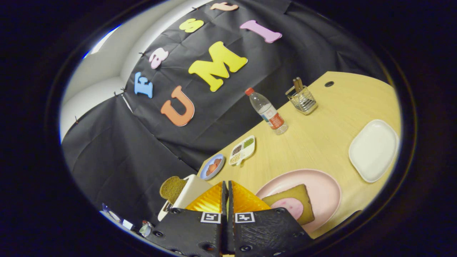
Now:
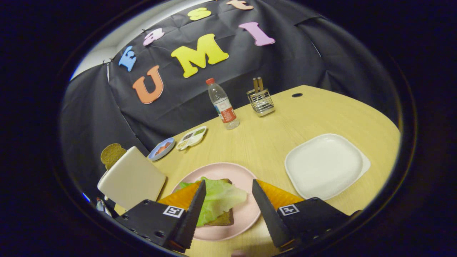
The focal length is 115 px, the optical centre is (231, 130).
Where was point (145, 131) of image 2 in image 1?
[187, 152]
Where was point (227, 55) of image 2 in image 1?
[245, 60]
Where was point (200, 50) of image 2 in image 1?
[216, 60]
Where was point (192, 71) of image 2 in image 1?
[218, 83]
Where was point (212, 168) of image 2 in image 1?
[284, 178]
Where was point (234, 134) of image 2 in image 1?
[287, 138]
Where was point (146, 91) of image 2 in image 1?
[177, 114]
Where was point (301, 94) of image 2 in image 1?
[332, 82]
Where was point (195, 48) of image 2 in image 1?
[210, 60]
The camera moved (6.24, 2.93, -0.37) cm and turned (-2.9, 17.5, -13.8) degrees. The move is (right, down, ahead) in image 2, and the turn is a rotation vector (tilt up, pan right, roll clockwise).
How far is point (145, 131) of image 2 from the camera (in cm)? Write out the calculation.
Match in image 1: (187, 152)
Lens distortion: too large to triangulate
Depth by eye: about 82.0 cm
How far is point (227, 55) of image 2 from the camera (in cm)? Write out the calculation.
Match in image 1: (245, 60)
Lens distortion: too large to triangulate
Depth by eye: about 62.6 cm
